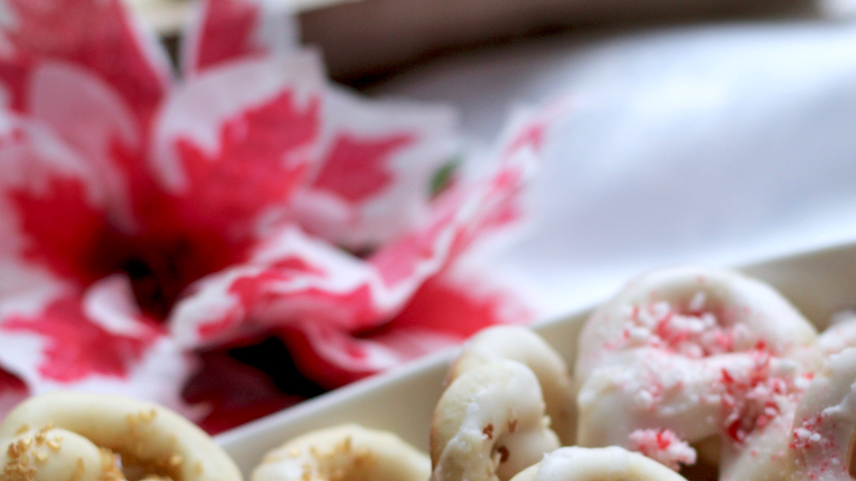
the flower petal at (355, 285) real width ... 3.4 cm
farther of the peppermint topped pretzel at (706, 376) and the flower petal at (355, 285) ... The flower petal
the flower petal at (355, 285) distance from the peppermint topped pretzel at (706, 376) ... 9.9 cm
